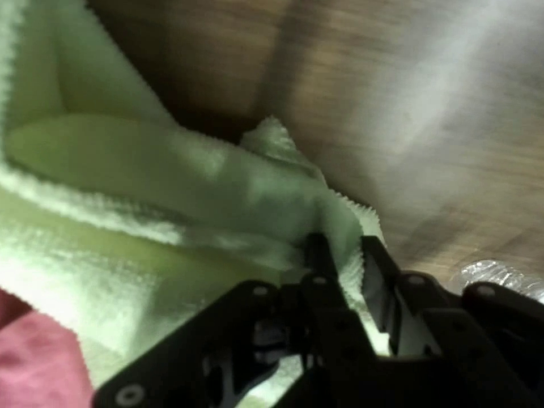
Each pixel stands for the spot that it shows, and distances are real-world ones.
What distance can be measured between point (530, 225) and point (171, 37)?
20.7 cm

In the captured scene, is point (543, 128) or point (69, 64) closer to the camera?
point (69, 64)

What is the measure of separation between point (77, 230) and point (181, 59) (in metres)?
0.061

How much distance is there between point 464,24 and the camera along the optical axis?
0.431 feet

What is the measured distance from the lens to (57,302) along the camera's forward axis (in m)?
0.123

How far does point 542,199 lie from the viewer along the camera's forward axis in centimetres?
20.9

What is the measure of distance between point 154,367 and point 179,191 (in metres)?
0.057

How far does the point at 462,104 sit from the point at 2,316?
0.186 m

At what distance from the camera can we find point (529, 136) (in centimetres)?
17.3

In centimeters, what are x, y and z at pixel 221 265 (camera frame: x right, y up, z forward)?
(-1.7, -2.0, 13.7)

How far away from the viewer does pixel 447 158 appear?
7.05 inches

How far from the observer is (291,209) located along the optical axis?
149mm

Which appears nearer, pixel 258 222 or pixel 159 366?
pixel 159 366

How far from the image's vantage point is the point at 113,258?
0.121m

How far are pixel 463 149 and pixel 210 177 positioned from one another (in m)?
0.110

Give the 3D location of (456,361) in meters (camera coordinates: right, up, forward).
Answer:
(0.038, -0.033, 0.086)

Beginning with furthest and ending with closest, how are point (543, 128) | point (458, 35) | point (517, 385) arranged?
point (543, 128) > point (458, 35) > point (517, 385)

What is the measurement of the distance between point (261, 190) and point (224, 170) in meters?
0.015

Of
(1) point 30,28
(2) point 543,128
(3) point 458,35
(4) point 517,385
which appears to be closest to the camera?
(4) point 517,385

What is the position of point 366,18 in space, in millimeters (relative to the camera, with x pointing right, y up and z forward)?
(29, 56, 127)

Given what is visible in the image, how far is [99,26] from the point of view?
119mm

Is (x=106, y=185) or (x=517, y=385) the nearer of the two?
(x=517, y=385)

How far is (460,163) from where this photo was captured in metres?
0.183
